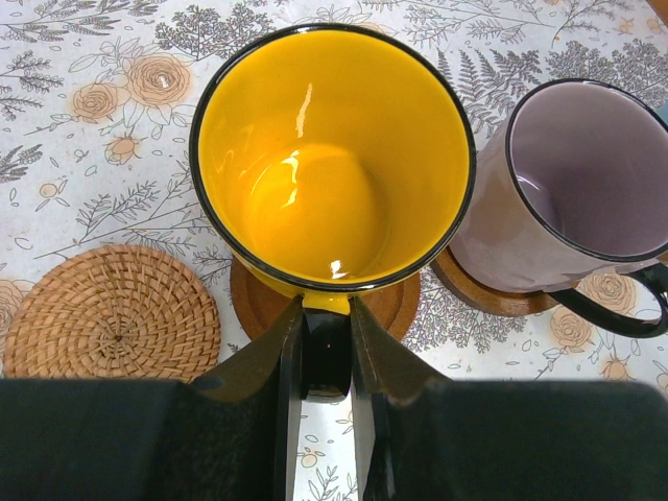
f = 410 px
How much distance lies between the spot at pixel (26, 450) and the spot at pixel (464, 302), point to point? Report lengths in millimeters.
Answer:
240mm
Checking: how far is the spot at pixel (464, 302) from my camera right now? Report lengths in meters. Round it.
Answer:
0.25m
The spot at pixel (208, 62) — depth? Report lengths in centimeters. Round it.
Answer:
27cm
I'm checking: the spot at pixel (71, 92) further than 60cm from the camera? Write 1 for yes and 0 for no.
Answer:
0
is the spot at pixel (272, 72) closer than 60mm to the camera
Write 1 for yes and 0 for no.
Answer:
0
